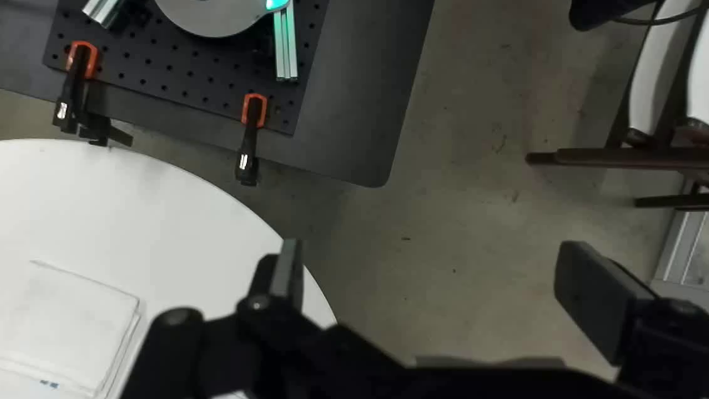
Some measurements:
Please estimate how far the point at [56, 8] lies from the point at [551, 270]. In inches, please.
About 60.5 inches.
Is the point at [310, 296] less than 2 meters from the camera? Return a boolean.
True
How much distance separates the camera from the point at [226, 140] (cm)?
About 58.1 centimeters.
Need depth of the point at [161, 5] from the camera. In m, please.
About 0.530 meters.
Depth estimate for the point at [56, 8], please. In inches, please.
About 21.5 inches.
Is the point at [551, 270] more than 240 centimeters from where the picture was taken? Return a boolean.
False
